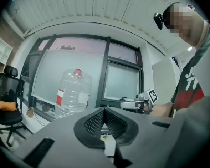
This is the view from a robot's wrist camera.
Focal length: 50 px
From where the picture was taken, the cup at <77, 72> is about 366 mm away.
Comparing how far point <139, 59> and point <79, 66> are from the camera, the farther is point <139, 59>.
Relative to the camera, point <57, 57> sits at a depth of 899 mm.
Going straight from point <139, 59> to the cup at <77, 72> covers 1521 mm.
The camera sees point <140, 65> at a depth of 1180 mm.
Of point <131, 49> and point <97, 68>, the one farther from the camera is point <131, 49>.
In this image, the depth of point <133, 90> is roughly 1102 mm.
